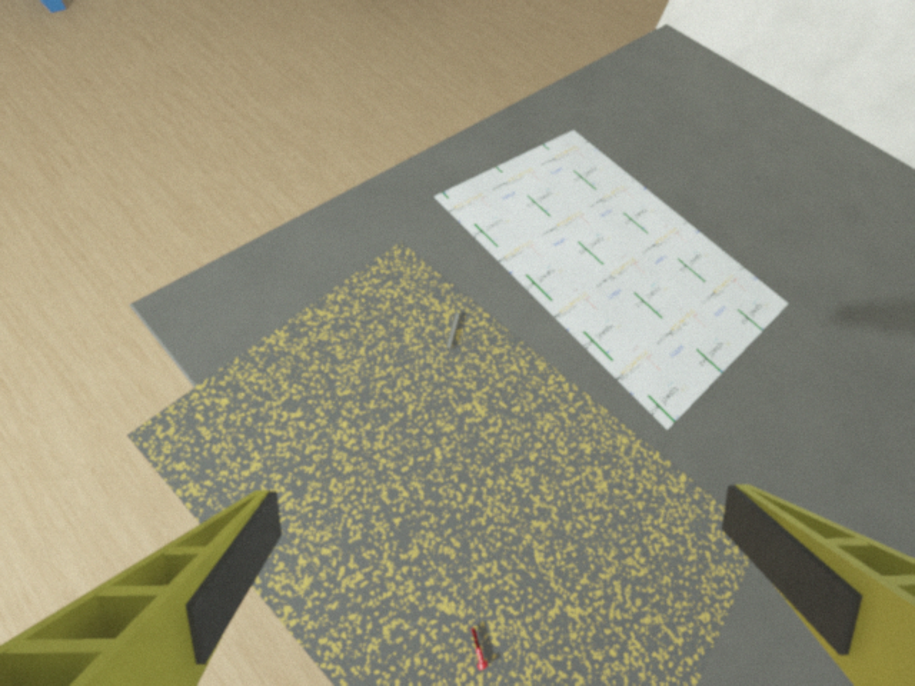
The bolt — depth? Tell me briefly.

About 24.9 cm.

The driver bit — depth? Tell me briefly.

About 35.2 cm.

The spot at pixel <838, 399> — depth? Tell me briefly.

About 37.9 cm.

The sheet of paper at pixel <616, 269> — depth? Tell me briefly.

About 41.6 cm.

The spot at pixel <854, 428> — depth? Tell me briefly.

About 36.7 cm.

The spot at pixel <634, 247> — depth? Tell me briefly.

About 43.3 cm.

